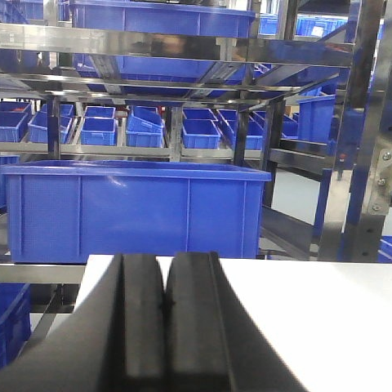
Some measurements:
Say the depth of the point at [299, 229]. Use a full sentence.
From the lens, the point at [299, 229] is about 97.3 cm away.

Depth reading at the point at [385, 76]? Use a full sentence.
The point at [385, 76] lies at roughly 72.2 cm from the camera.

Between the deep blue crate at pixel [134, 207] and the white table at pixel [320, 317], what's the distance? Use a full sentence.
The distance separating the deep blue crate at pixel [134, 207] and the white table at pixel [320, 317] is roughly 33.6 cm.

